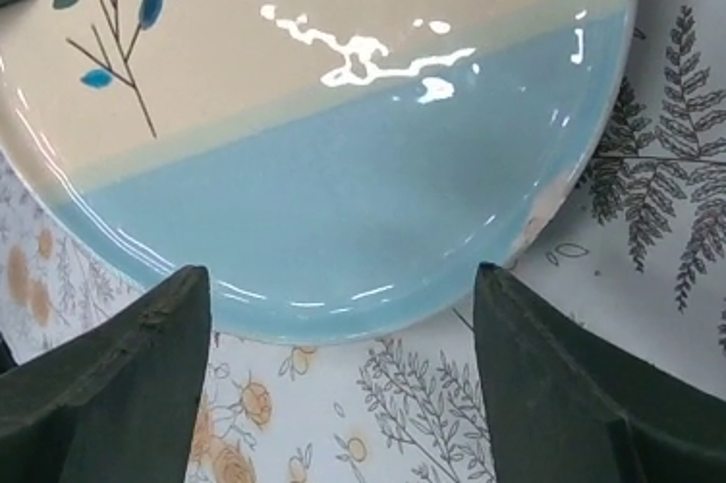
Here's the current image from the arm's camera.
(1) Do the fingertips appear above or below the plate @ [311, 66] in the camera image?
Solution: In the camera image, the fingertips are below the plate @ [311, 66].
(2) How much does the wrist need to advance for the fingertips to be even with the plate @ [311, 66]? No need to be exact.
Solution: 7 centimeters along the approach axis.
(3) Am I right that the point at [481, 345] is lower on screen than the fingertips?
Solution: Yes.
